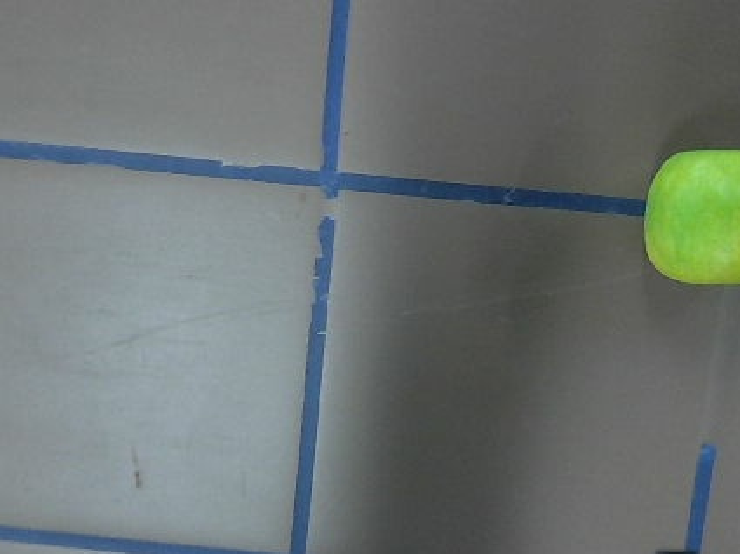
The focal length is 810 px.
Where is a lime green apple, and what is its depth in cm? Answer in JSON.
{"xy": [730, 213], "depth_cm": 39.7}
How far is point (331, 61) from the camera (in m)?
0.462
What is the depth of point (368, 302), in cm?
47.9
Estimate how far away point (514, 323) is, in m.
0.479
